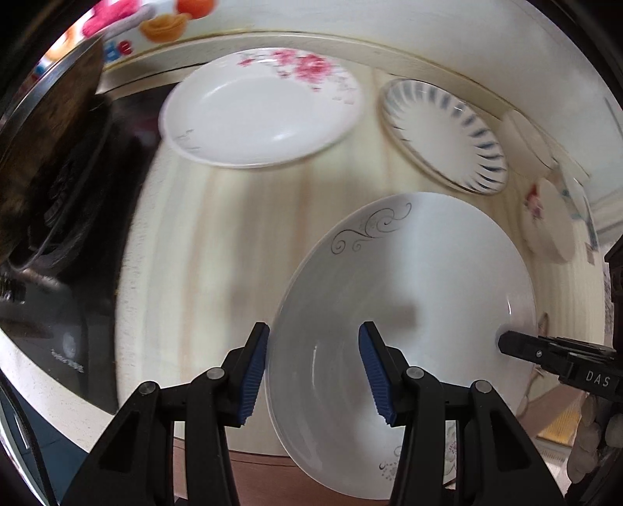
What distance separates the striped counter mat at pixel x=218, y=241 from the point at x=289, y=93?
208mm
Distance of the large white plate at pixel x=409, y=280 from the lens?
159mm
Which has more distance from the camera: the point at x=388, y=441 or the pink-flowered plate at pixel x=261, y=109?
The pink-flowered plate at pixel x=261, y=109
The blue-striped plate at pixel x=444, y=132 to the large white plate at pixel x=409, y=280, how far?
246mm
